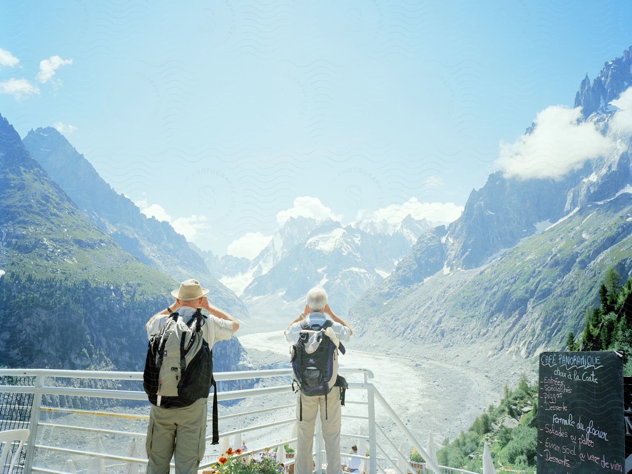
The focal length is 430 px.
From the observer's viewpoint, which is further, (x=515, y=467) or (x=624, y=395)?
(x=515, y=467)

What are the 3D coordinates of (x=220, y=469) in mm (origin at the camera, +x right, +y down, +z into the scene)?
(-772, 1882, 3484)

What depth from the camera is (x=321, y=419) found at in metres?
3.74

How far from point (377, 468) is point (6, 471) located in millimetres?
3243

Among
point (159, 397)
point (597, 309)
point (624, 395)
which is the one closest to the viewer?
point (159, 397)

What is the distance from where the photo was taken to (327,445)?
3764 mm

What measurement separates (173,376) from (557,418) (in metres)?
3.42

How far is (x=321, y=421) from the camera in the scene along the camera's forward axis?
3752mm

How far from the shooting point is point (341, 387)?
3.74 meters

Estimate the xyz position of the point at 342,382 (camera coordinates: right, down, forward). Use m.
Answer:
(0.23, 1.27, 3.73)

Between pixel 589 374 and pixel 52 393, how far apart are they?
14.5ft

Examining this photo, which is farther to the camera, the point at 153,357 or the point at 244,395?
the point at 244,395

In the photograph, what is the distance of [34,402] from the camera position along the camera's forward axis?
347 centimetres

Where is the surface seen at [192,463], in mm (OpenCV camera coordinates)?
(-834, 1524, 2896)

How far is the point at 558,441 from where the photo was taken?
386 centimetres

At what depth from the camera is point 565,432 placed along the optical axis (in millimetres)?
3820

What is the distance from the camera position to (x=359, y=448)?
10.1 m

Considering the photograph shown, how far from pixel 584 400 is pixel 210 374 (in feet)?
10.3

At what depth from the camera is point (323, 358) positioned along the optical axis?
360 centimetres

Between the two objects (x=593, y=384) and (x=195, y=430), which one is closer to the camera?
(x=195, y=430)

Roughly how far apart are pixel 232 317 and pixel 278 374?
2.84 ft

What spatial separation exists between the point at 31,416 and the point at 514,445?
7952 cm

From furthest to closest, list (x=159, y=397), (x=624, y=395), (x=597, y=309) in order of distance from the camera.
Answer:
1. (x=597, y=309)
2. (x=624, y=395)
3. (x=159, y=397)
